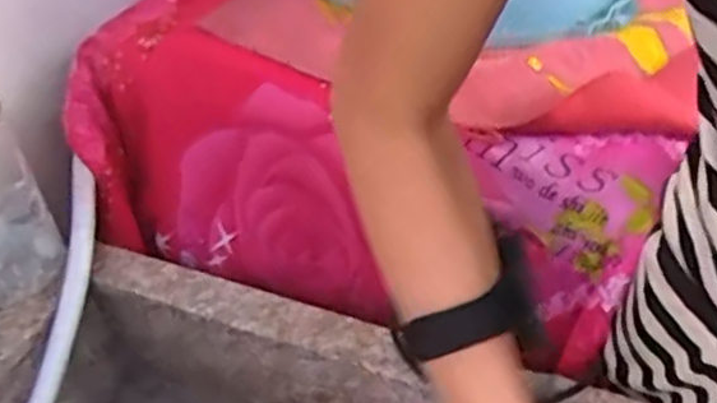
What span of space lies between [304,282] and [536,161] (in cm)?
22.5

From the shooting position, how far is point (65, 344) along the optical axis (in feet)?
1.901

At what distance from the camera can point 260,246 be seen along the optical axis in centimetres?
68.1

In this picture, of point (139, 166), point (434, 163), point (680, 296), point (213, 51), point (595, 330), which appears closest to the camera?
point (434, 163)

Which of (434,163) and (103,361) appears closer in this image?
(434,163)

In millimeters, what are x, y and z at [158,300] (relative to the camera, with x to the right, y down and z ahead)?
(-151, 76, 600)

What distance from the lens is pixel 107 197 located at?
26.48 inches

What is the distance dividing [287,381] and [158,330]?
121 millimetres

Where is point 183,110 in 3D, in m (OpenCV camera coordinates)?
(-0.144, -0.073, 0.662)

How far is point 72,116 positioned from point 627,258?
444 mm

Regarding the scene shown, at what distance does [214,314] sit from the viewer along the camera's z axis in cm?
58.1

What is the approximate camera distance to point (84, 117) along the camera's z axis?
0.661 m

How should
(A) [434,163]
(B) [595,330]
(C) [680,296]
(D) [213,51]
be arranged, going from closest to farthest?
(A) [434,163]
(C) [680,296]
(B) [595,330]
(D) [213,51]

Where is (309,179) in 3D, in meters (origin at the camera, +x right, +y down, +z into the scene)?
(-0.040, -0.017, 0.646)

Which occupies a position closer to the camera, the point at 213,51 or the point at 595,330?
the point at 595,330

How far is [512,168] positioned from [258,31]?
22.8 cm

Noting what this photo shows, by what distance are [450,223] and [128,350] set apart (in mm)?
399

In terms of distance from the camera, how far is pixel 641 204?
0.547 m

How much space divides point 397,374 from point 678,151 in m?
0.265

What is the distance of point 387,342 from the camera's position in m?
0.550

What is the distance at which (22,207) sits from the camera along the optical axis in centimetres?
58.4

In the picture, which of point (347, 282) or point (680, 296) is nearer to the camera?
point (680, 296)

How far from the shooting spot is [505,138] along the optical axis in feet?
1.902
